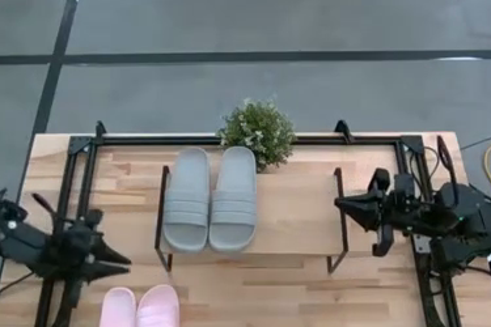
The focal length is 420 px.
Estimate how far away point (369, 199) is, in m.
0.762
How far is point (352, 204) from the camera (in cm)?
75.2
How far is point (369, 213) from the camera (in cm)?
74.8
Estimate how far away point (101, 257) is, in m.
0.796
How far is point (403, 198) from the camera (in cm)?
69.2
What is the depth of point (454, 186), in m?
0.679
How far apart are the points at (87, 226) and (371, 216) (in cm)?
49.7
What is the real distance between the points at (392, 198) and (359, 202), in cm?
5.7
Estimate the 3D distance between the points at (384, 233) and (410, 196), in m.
0.076
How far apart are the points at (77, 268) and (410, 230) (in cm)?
60.1
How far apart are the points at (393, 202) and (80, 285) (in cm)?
56.7
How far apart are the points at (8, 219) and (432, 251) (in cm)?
85.9
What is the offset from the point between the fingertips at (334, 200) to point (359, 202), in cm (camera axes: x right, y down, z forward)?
4.5, 0.2, -0.2
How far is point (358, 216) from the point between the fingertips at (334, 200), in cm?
5.1
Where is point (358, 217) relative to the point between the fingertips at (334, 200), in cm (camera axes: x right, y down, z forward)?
4.2, 3.1, -0.7
